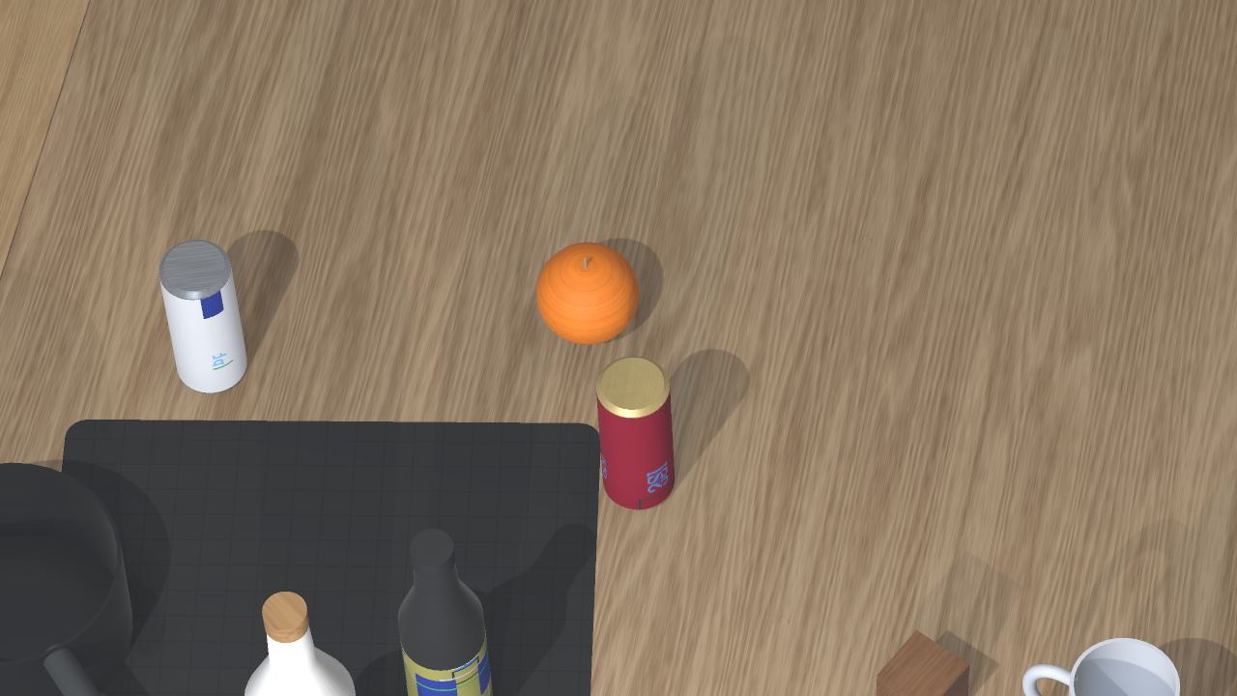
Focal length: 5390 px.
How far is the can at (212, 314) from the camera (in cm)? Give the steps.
Real size: about 5.2 cm
Endpoints: (168, 323), (238, 310)
Size in pixels = sqrt((238 - 168)^2 + (323 - 310)^2) = 71 px
Distance = focal length * real size / size in pixels = 5390 * 5.2 / 71 = 394.8 cm
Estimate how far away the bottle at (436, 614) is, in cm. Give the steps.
Real size: about 5.8 cm
Endpoints: (398, 619), (482, 609)
Size in pixels = sqrt((482 - 398)^2 + (619 - 609)^2) = 85 px
Distance = focal length * real size / size in pixels = 5390 * 5.8 / 85 = 367.8 cm
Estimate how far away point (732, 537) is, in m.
3.952
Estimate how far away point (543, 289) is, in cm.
401.4
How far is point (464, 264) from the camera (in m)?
4.095
